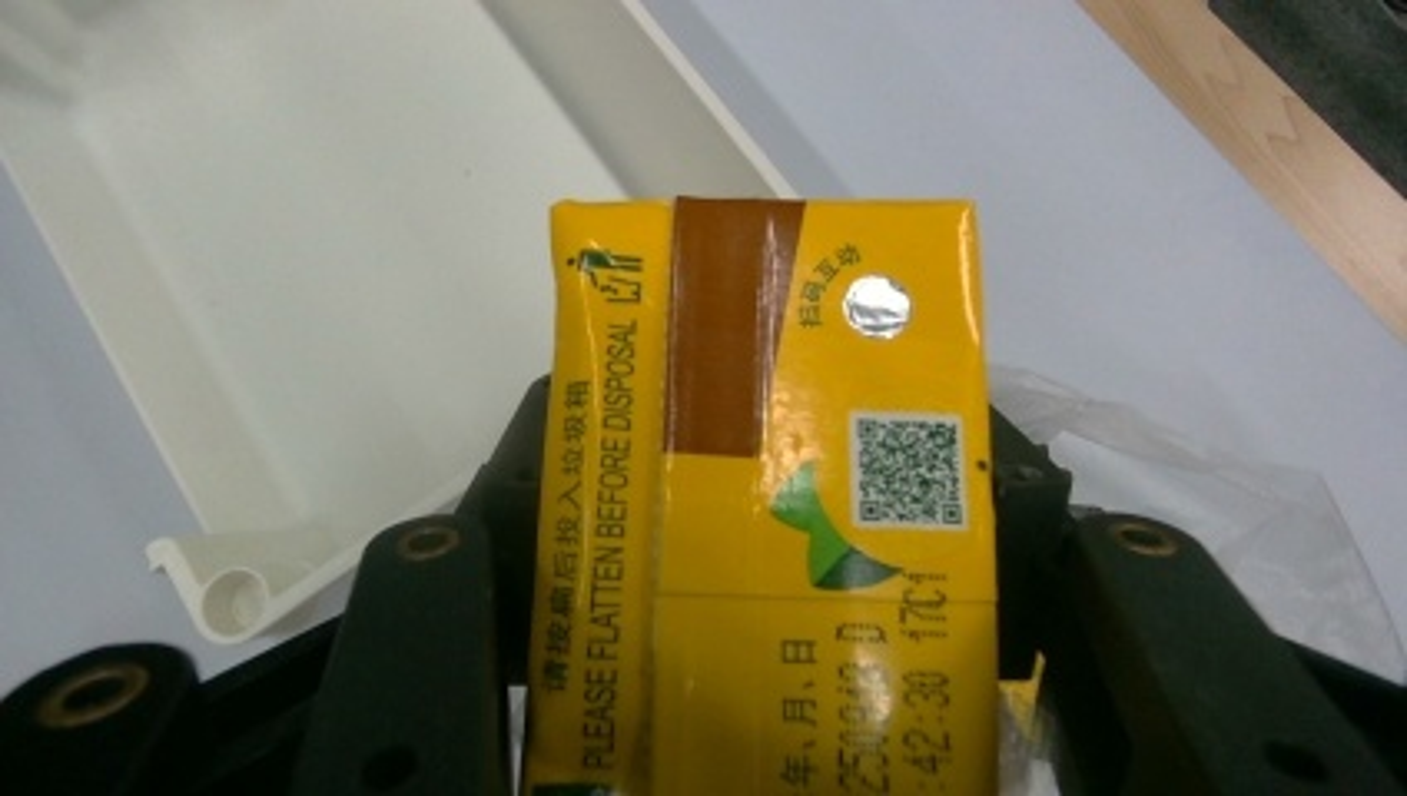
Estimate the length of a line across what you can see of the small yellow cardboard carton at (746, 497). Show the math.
Real size ≈ 4.6 cm
Edges: (542, 497), (990, 497)
Size in the image = 990 − 542 = 448 px
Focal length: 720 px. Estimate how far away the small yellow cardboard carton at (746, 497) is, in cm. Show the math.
Distance = focal length × real size / size in the image = 720 × 4.6 / 448 = 7.4 cm
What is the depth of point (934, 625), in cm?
7.0
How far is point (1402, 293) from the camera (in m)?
0.284
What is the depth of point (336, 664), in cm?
5.6
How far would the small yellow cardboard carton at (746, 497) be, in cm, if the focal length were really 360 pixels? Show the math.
Distance = focal length × real size / size in the image = 360 × 4.6 / 448 = 3.7 cm
